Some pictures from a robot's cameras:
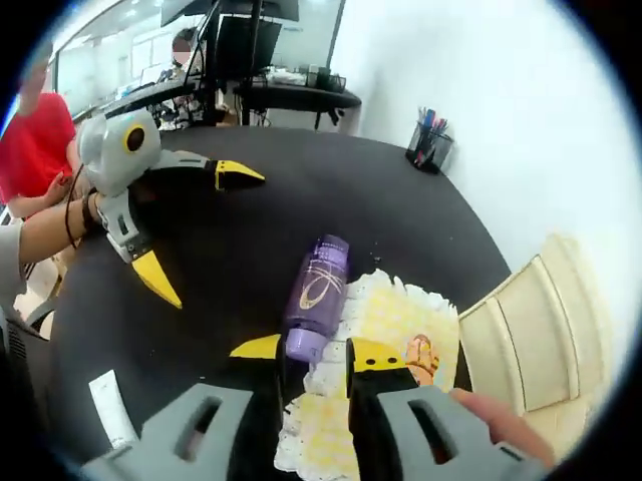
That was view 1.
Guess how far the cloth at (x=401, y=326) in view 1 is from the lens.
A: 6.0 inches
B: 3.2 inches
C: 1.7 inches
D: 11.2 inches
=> A
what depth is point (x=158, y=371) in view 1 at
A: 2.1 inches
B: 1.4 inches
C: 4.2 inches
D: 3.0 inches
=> C
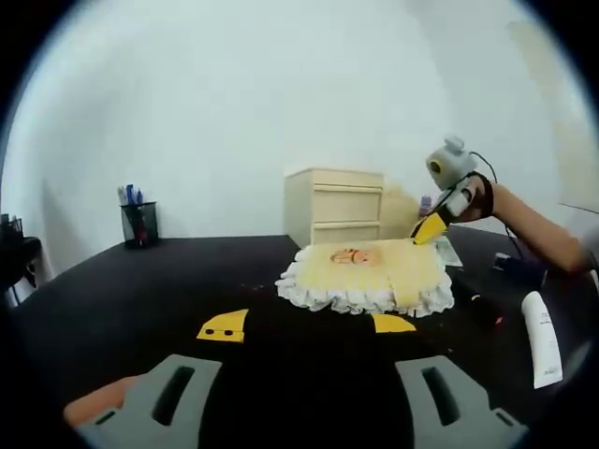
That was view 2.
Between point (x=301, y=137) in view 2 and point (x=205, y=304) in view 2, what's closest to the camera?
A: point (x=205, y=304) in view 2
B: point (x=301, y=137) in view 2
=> A
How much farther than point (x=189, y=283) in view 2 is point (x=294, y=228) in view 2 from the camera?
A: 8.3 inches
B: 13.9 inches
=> A
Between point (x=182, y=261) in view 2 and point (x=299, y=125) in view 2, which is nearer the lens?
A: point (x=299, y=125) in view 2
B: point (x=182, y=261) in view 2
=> B
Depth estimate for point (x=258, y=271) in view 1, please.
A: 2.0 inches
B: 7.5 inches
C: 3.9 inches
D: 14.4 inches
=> B
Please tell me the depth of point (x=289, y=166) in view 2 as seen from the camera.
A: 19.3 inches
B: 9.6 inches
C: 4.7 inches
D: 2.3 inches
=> A
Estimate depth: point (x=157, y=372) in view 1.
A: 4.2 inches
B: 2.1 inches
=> A
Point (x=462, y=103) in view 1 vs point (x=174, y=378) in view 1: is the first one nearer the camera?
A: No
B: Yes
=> A
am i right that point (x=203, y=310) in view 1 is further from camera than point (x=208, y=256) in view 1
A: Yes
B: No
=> B
